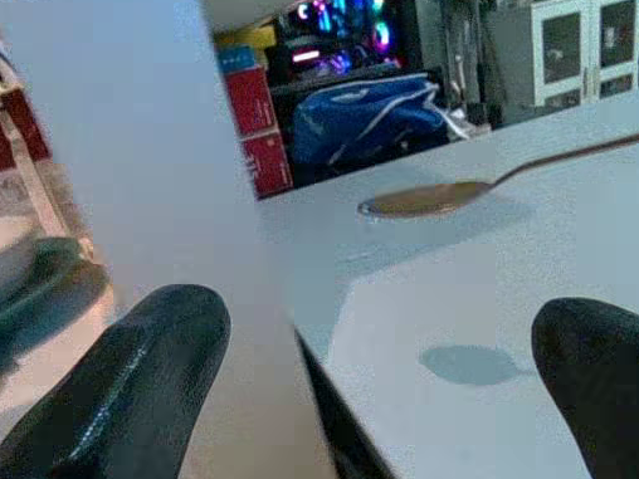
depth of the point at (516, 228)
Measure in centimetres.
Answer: Approximately 51.7 cm.
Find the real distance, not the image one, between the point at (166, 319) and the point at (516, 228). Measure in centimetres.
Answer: That's roughly 49.2 cm.
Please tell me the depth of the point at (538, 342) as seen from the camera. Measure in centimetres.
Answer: Somewhere near 10.0 cm.
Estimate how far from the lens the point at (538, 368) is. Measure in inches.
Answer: Depth: 4.0 in.
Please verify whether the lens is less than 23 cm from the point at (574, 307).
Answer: Yes.
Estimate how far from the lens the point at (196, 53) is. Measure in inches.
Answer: 10.1 in from the camera.
